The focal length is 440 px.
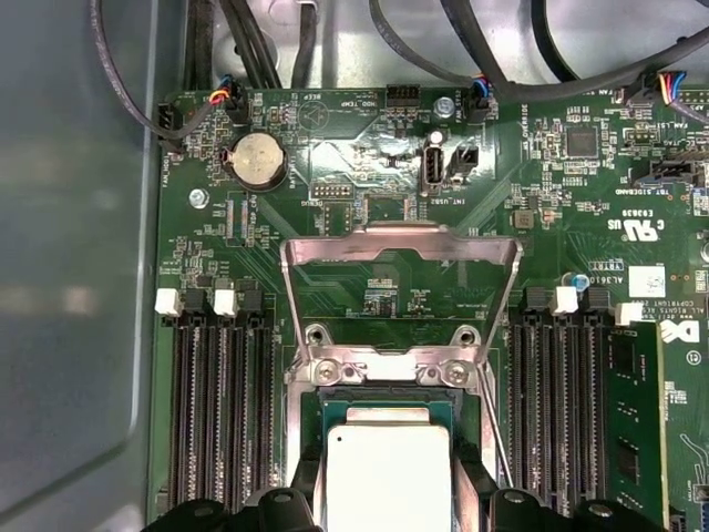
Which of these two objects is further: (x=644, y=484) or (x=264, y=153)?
(x=264, y=153)

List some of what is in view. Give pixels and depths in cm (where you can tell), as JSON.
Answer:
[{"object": "cpu cover", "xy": [401, 238]}, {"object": "coin battery", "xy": [257, 162], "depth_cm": 16.4}]

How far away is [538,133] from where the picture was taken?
166 mm

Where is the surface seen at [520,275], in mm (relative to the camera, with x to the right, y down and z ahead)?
(62, 1, 163)

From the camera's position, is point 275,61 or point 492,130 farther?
point 275,61

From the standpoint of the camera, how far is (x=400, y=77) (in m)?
0.18

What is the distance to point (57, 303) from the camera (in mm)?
120

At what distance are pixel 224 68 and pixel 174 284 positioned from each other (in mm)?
97

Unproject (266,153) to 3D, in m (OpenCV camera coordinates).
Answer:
(-0.032, -0.044, 0.164)

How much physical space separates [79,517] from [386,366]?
105 mm

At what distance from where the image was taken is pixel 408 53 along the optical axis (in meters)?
0.12

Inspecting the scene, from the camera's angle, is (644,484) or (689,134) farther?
(689,134)

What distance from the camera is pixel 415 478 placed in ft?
0.47

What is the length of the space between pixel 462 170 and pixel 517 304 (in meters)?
0.05

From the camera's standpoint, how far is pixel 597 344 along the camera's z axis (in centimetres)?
15.4

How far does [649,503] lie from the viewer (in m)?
0.13

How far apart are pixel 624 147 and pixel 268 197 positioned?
0.14 m

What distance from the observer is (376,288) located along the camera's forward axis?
0.17m
